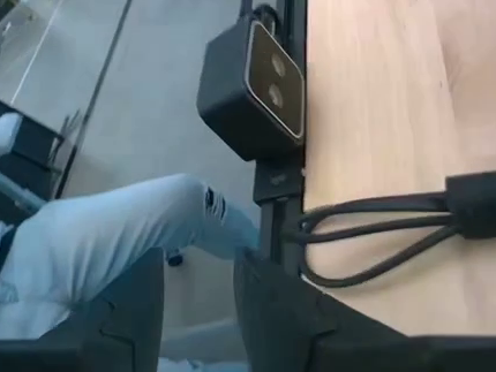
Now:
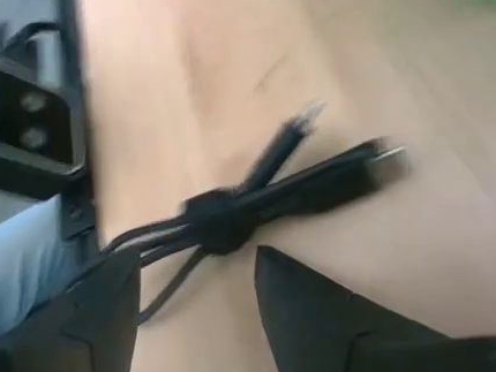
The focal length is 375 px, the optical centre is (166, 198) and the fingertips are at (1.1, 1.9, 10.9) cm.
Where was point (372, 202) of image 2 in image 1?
out of view
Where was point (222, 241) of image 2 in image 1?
[485, 224]
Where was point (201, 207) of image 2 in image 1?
[470, 187]
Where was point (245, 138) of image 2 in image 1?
out of view
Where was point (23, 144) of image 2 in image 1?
[266, 99]
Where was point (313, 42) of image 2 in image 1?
out of view
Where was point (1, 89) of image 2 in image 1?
[258, 46]
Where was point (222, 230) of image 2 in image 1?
[491, 213]
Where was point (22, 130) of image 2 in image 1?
[267, 86]
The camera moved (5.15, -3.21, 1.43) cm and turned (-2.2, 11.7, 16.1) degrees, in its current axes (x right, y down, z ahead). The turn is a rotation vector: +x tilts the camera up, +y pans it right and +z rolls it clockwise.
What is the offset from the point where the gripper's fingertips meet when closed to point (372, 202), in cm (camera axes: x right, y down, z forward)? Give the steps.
Match in image 1: out of view, so can't triangulate
Depth: about 9.8 cm
Right of the camera = (x - centre x) * depth / focal length = (372 - 166) * 9.8 / 375 = 5.4 cm
Down from the camera = (y - centre y) * depth / focal length = (202 - 198) * 9.8 / 375 = 0.1 cm
Offset = (right, down, depth) - fingertips = (5.4, 0.1, 9.8) - (1.1, 1.9, 10.9) = (4.3, -1.8, -1.1) cm
Between the fingers? no
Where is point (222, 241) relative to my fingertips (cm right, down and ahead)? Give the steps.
Match in image 1: (485, 224)
Lens distortion: small
Corrected for the turn = (485, 224) rotated by (2.2, -11.7, -16.1) degrees = (366, 139)
Disparity in x = 366 - 222 = 144 px
Pixels from centre = 366 - 166 = 200 px
Depth = (focal length * move right - pixels from centre * move ahead) / disparity = (375 * 5.15 - 200 * 1.43) / 144 = (1931.25 - 286) / 144 = 1645.25 / 144 = 11.4 cm
Right of the camera = (x - centre x) * depth / focal length = (222 - 166) * 11.4 / 375 = 1.7 cm
Down from the camera = (y - centre y) * depth / focal length = (241 - 198) * 11.4 / 375 = 1.3 cm
Offset = (right, down, depth) - fingertips = (1.7, 1.3, 11.4) - (1.1, 1.9, 10.9) = (0.6, -0.6, 0.5) cm
Between the fingers? maybe
